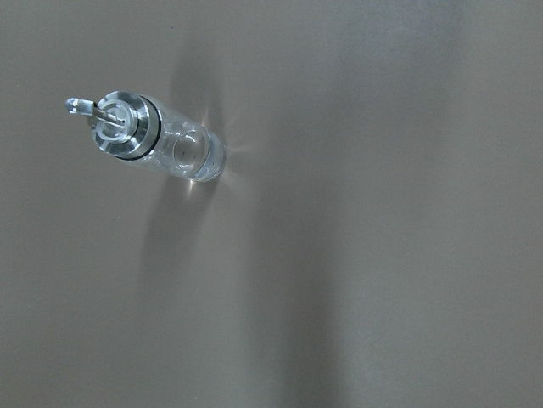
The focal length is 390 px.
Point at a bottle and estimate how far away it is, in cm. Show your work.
Pixel: (138, 131)
Endpoints: (129, 164), (160, 103)
Apparent size = sqrt((160 - 129)^2 + (164 - 103)^2) = 68 px
Actual size: about 5.6 cm
Distance = focal length * actual size / apparent size = 390 * 5.6 / 68 = 32.1 cm
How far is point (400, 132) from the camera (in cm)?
41.7
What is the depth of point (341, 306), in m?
0.426
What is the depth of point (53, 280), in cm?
49.6
